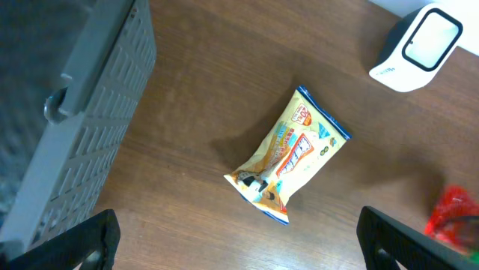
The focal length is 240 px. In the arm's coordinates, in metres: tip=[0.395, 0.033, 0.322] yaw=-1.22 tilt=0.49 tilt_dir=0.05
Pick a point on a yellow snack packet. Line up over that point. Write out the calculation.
Yellow snack packet: pixel (307, 137)
Spot straight below the gripper: (209, 156)
Offset right in the image: about 0.163 m
Offset up in the image: about 0.035 m
Image right, in the arm's axes = (cos(yaw), sin(yaw)) = (cos(-1.22), sin(-1.22)) = (0.344, -0.939)
Image up, in the arm's axes = (-sin(yaw), cos(yaw)) = (0.939, 0.344)
Move = offset right * image right + offset up * image up = 0.163 * (0.344, -0.939) + 0.035 * (0.939, 0.344) = (0.089, -0.141) m
Target = tip + move = (0.395, 0.033) + (0.089, -0.141) = (0.484, -0.108) m
Length of the move = sqrt(0.089^2 + (-0.141)^2) = 0.167 m
Lined up to begin with (within 0.02 m)? 0.167 >= 0.02, so no
